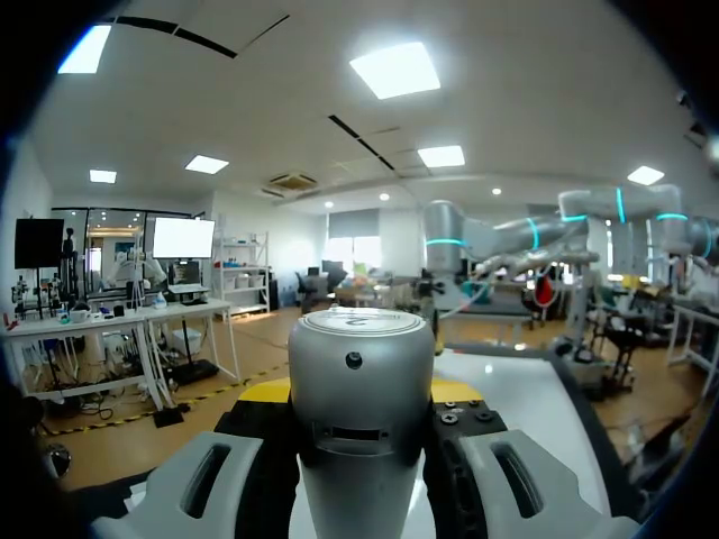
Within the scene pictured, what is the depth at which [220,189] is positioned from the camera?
396.3 cm

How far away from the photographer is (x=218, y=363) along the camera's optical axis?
2109 millimetres

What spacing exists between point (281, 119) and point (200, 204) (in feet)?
11.45

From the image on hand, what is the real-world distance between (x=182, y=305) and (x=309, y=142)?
7.865ft

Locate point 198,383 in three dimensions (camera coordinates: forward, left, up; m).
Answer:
(1.617, 1.515, -0.966)

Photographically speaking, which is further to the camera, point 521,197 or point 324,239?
point 324,239

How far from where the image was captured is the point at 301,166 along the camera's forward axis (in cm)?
342.1

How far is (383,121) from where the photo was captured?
2.21 metres

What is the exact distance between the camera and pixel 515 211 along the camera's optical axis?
4.36 m

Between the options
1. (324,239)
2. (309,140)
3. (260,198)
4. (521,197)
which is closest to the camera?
(309,140)

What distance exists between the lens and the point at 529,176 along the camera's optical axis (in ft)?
9.79

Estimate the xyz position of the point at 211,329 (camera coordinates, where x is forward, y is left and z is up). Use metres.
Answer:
(1.934, 1.488, -0.507)

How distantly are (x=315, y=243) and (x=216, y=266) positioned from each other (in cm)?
289.2

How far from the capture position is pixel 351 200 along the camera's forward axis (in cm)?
505.5

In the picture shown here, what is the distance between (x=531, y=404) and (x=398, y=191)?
14.724 feet

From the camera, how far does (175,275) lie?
1631 mm

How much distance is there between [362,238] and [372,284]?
125.74 inches

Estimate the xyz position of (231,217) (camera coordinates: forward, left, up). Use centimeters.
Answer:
(434.2, 279.2, 126.7)

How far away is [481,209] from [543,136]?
111.90 inches

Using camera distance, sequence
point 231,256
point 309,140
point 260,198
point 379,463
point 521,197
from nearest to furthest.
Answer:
point 379,463 → point 309,140 → point 521,197 → point 231,256 → point 260,198

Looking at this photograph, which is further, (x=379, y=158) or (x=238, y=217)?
(x=238, y=217)

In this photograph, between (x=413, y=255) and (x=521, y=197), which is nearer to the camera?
(x=521, y=197)

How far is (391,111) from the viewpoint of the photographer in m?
2.02
